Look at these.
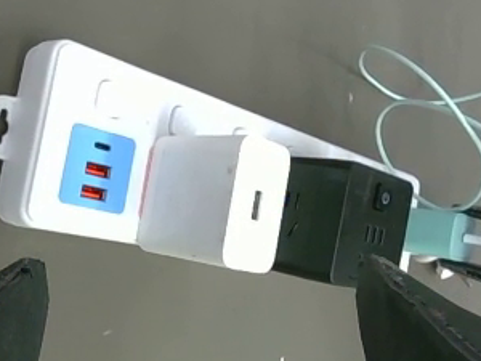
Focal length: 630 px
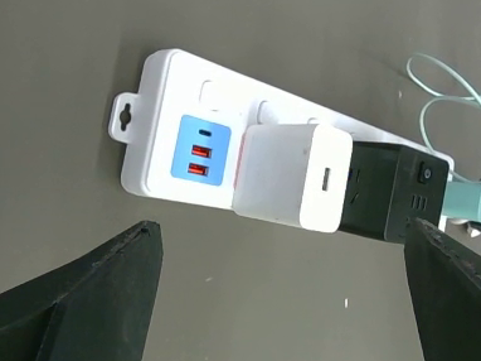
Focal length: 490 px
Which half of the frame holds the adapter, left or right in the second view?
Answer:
Right
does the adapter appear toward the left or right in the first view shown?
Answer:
Right
